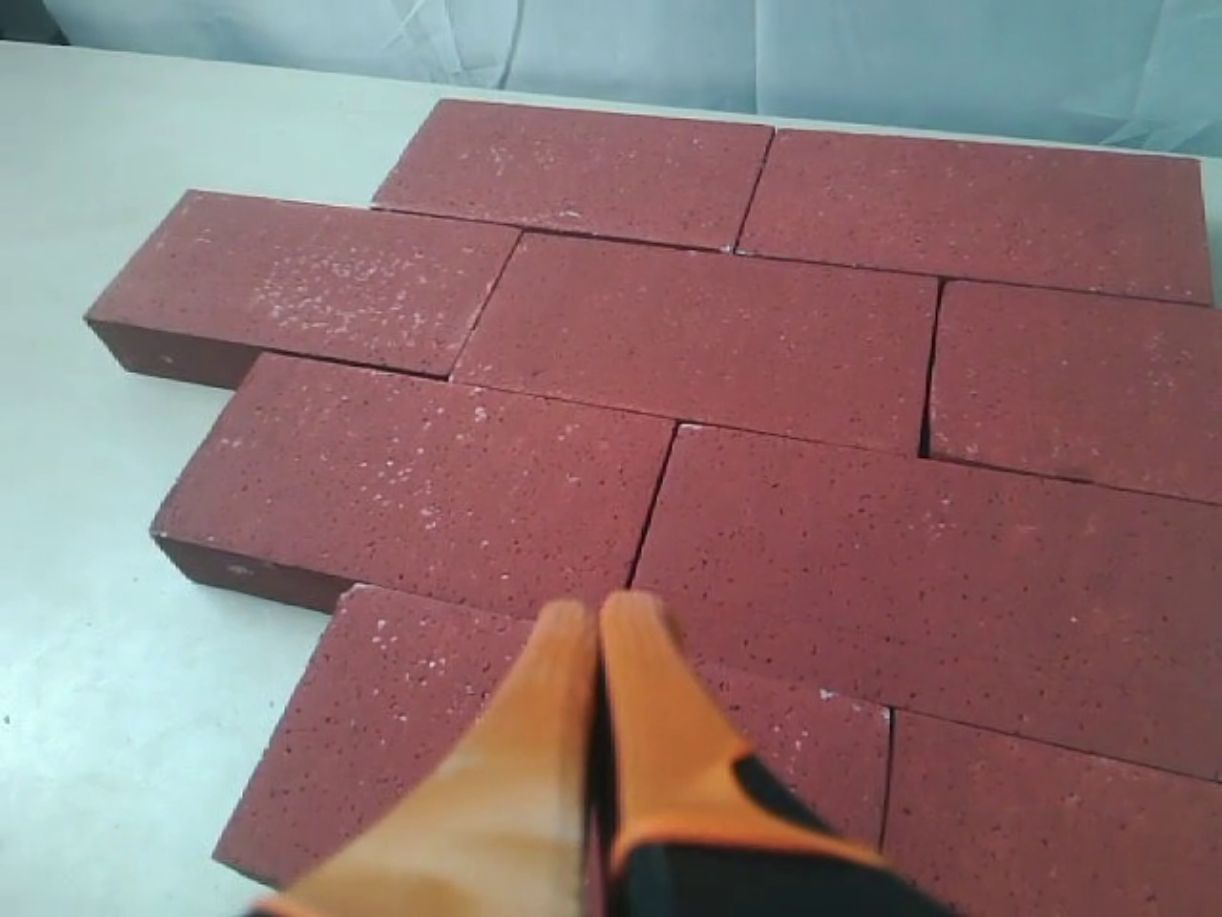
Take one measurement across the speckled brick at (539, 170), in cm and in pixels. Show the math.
Actual size ≈ 23.0 cm
Opposite edges: (401, 159), (751, 188)
Apparent size = √((751 - 401)² + (188 - 159)²) = 351 px
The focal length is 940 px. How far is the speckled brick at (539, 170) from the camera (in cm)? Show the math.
Distance = focal length × actual size / apparent size = 940 × 23.0 / 351 = 61.6 cm
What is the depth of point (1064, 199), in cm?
51.9
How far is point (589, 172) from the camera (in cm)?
58.5
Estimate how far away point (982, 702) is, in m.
0.359
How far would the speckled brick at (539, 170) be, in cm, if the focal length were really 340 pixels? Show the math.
Distance = focal length × actual size / apparent size = 340 × 23.0 / 351 = 22.3 cm
